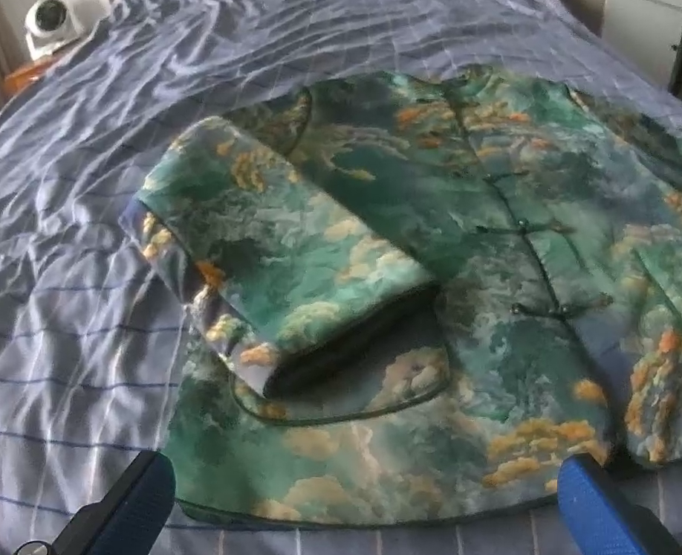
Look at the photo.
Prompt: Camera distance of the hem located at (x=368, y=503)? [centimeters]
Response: About 23.5 cm.

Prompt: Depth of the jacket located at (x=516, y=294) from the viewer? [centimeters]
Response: About 31.8 cm.

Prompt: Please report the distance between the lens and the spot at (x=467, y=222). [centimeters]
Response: About 39.1 cm.

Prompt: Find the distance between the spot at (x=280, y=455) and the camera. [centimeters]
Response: About 25.3 cm.

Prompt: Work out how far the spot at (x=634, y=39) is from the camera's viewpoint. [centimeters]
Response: About 143.9 cm.

